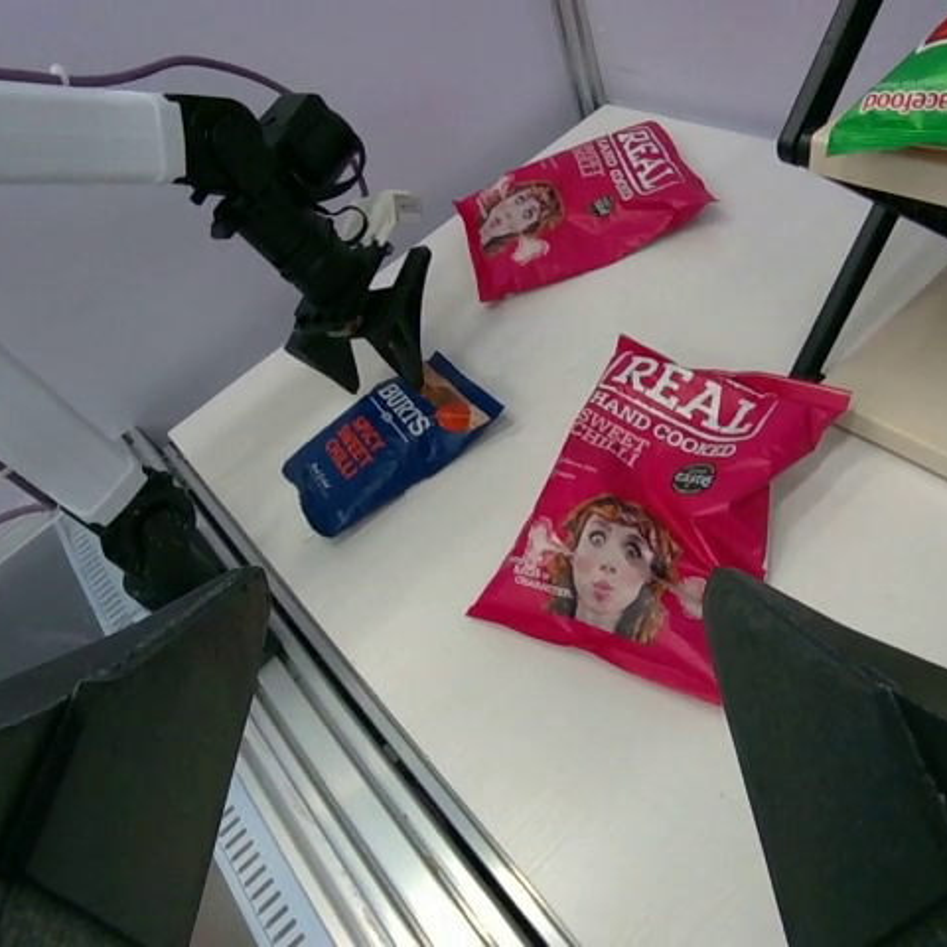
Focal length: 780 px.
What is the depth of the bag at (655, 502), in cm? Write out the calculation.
Actual size ≈ 16.1 cm
Opposite edges: (556, 459), (766, 551)
Size in pixels = √((766 − 556)² + (551 − 459)²) = 229 px
Depth = focal length × actual size / size in pixels = 780 × 16.1 / 229 = 54.8 cm
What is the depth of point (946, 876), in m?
0.07
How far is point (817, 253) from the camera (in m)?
0.71
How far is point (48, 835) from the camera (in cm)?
7.6
